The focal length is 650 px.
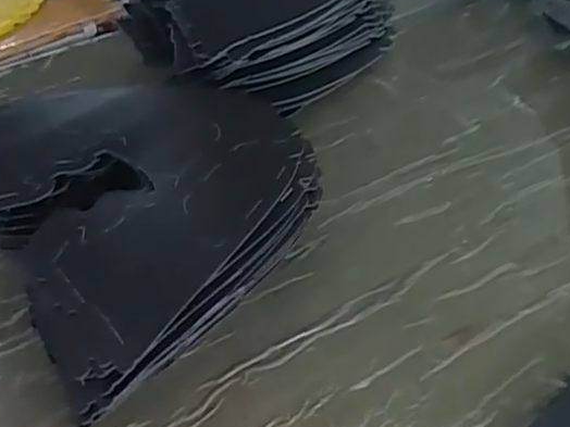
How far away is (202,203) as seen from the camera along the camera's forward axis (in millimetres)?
403

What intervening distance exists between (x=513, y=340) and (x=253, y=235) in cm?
18.2

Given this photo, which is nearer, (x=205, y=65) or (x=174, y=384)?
(x=174, y=384)

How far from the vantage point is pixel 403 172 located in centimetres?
54.6

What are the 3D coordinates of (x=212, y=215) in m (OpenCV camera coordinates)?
(-0.044, 0.001, 0.395)

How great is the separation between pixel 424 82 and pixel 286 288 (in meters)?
0.304

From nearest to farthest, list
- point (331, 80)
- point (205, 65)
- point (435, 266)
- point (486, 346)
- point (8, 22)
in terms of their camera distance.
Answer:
point (486, 346) < point (435, 266) < point (205, 65) < point (331, 80) < point (8, 22)

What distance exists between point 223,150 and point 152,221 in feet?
0.257

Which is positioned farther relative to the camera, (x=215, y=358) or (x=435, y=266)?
(x=435, y=266)

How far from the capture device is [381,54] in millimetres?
647

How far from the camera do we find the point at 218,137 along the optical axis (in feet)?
1.487

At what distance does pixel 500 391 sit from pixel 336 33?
358 millimetres

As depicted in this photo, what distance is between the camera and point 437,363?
1.365 ft

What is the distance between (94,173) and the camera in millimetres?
446

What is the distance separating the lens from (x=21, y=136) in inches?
18.21

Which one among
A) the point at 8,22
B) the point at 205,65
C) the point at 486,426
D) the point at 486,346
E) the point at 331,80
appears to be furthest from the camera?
the point at 8,22

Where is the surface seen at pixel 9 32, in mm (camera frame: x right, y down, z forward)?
(-319, -210, 730)

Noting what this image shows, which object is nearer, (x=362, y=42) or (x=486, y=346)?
(x=486, y=346)

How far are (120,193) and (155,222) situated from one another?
0.135ft

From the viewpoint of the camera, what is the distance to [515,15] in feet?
2.493

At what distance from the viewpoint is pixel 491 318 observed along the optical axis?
17.44 inches

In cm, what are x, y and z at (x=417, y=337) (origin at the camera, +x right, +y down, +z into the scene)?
(8.5, 8.0, 43.0)

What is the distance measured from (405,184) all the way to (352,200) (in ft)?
0.148
